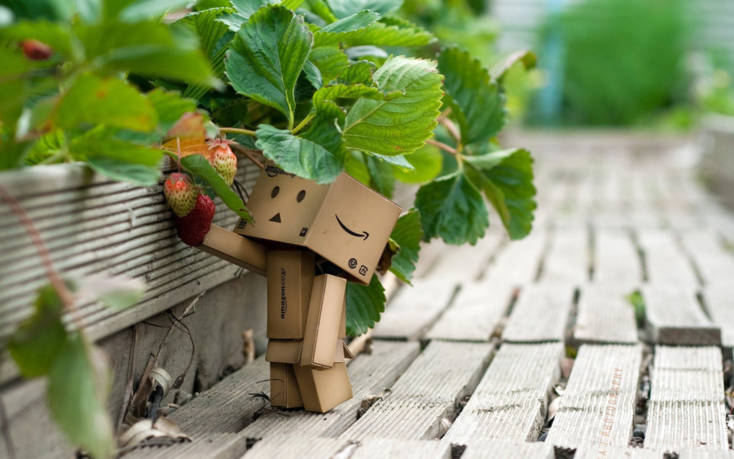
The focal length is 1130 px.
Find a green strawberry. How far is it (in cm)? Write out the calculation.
Pixel: (223, 160)
Endpoints: (216, 139), (231, 183)
Size in pixels = √((231 - 216)² + (183 - 139)²) = 46 px
Physical size ≈ 2.5 cm
Distance = focal length · physical size / size in pixels = 1130 · 2.5 / 46 = 61.4 cm
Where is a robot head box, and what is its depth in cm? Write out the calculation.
Pixel: (322, 218)
Endpoints: (250, 197), (388, 237)
Size in pixels = √((388 - 250)² + (237 - 197)²) = 144 px
Physical size ≈ 7.7 cm
Distance = focal length · physical size / size in pixels = 1130 · 7.7 / 144 = 60.4 cm
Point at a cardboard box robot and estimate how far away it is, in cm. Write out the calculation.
Pixel: (307, 275)
Endpoints: (304, 407), (309, 181)
Size in pixels = √((309 - 304)² + (407 - 181)²) = 226 px
Physical size ≈ 12.3 cm
Distance = focal length · physical size / size in pixels = 1130 · 12.3 / 226 = 61.5 cm
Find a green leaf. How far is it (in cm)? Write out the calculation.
Pixel: (270, 57)
Endpoints: (263, 103), (277, 6)
Size in pixels = √((277 - 263)² + (103 - 6)²) = 98 px
Physical size ≈ 5.2 cm
Distance = focal length · physical size / size in pixels = 1130 · 5.2 / 98 = 60.0 cm
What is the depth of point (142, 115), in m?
0.488
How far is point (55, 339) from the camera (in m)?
0.480
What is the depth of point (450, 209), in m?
0.736
